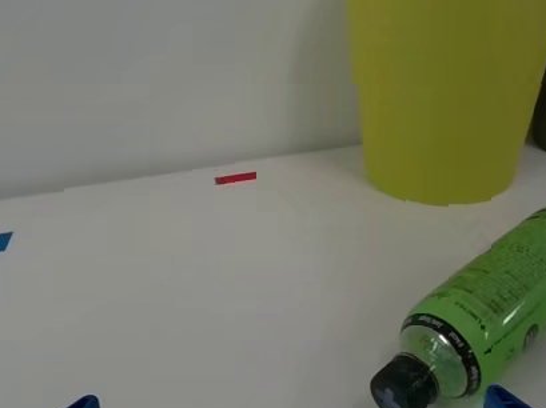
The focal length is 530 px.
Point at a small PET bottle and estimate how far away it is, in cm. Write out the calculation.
Pixel: (514, 295)
Opposite edges: (451, 278), (523, 349)
Apparent size = √((523 - 451)² + (349 - 278)²) = 101 px
Actual size ≈ 5.7 cm
Distance from the camera = focal length · actual size / apparent size = 530 · 5.7 / 101 = 29.9 cm
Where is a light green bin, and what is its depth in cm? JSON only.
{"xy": [454, 68], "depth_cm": 42.1}
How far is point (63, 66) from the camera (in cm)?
53.5
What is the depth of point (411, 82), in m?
0.439
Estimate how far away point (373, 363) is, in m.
0.340
